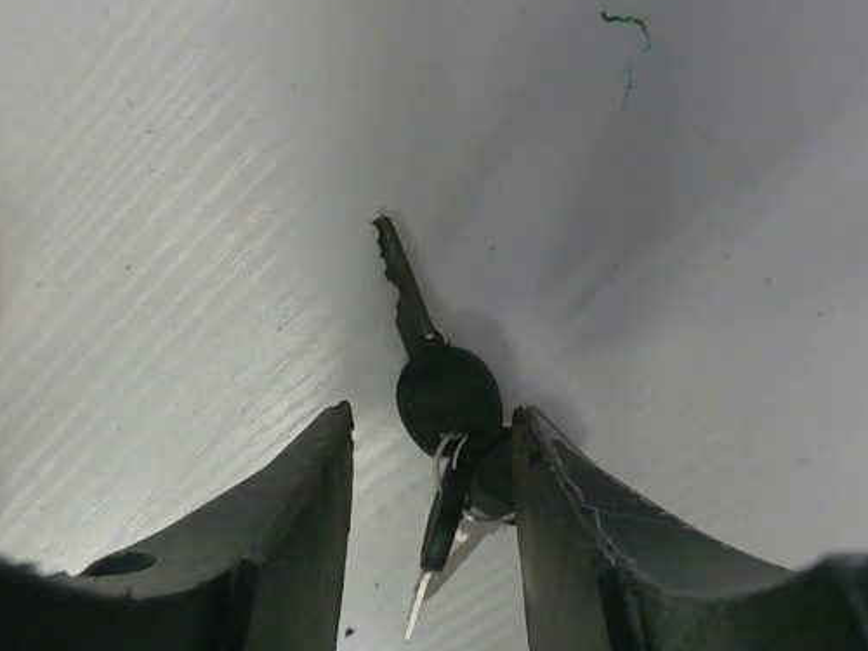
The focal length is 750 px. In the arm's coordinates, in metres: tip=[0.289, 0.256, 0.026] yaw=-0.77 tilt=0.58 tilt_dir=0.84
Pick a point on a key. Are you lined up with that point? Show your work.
Key: pixel (450, 403)
Going straight down, the gripper lands at: (433, 395)
Error right in the image ≈ 0.004 m
Error up in the image ≈ -0.002 m
Image right, in the arm's axes = (cos(yaw), sin(yaw)) = (cos(-0.77), sin(-0.77)) = (0.718, -0.696)
Image up, in the arm's axes = (-sin(yaw), cos(yaw)) = (0.696, 0.718)
Move = error right * image right + error up * image up = 0.004 * (0.718, -0.696) + (-0.002) * (0.696, 0.718) = (0.001, -0.004) m
Goal = tip + move = (0.289, 0.256) + (0.001, -0.004) = (0.290, 0.252) m
Length of the move = sqrt(0.001^2 + (-0.004)^2) = 0.004 m
Lined up (within 0.02 m)? 0.004 < 0.02, so yes
